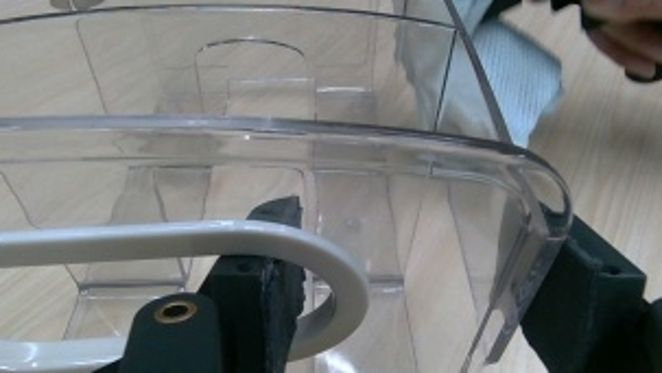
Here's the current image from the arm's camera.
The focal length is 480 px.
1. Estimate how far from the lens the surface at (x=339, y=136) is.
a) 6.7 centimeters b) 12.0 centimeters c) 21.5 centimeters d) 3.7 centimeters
a
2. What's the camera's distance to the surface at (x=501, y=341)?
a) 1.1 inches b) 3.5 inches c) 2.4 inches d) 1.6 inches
b
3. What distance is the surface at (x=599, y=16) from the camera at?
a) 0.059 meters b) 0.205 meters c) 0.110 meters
b
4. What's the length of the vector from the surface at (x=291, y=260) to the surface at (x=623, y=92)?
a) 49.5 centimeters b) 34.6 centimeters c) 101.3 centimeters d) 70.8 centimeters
b
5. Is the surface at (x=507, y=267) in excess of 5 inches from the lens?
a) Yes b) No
b
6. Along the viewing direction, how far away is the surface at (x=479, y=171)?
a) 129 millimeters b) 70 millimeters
b
